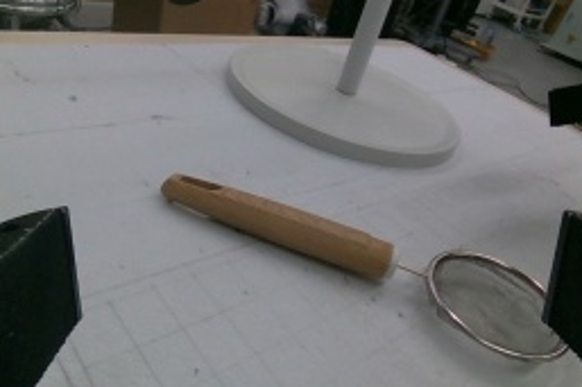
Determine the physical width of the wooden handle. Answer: 1.8 centimetres
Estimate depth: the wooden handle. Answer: 24.4 centimetres
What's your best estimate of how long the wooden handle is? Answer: 12.1 centimetres
